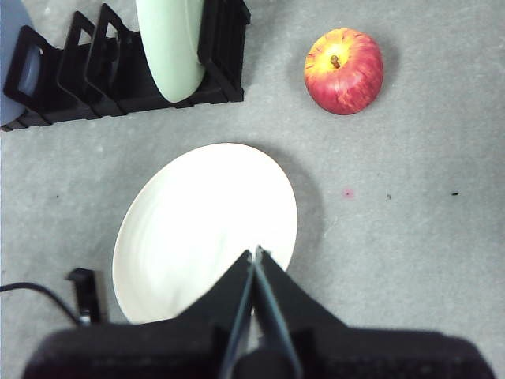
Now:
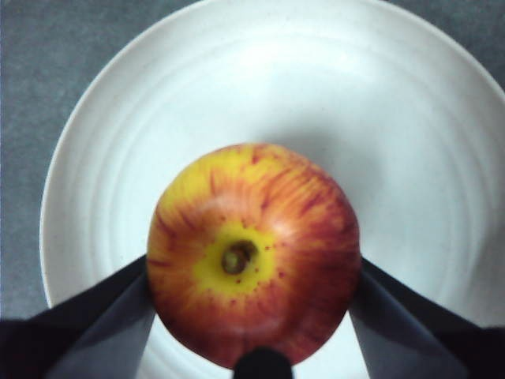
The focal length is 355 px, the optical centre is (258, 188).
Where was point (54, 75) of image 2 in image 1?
[121, 204]
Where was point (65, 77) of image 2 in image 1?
[125, 204]
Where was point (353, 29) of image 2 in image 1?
[227, 159]
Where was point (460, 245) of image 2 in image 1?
[288, 234]
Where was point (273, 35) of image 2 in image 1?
[200, 168]
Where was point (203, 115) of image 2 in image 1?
[181, 206]
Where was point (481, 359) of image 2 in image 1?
on the gripper
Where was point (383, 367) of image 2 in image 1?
on the gripper
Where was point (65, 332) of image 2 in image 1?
on the gripper
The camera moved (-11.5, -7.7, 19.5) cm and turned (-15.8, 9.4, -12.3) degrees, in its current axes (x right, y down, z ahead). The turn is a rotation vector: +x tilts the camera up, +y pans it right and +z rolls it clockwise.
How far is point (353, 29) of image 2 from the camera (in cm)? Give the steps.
Match in image 1: (227, 159)
Lens distortion: small
Without the rotation = (227, 159) rotated by (15.8, -9.4, 12.3) degrees = (182, 40)
Shift in x = 182 - 353 = -171 px
Pixels from centre = 182 - 258 = -76 px
Depth = (focal length * move right - pixels from centre * move ahead) / shift = (355 * (-11.5) - (-76) * 19.5) / (-171) = (-4082.5 - (-1482)) / (-171) = -2600.5 / (-171) = 15.2 cm
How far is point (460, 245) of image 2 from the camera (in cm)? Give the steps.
Match in image 1: (288, 234)
Lens distortion: small
Without the rotation = (288, 234) rotated by (15.8, -9.4, 12.3) degrees = (230, 135)
Shift in x = 230 - 460 = -230 px
Pixels from centre = 230 - 258 = -28 px
Depth = (focal length * move right - pixels from centre * move ahead) / shift = (355 * (-11.5) - (-28) * 19.5) / (-230) = (-4082.5 - (-546)) / (-230) = -3536.5 / (-230) = 15.4 cm
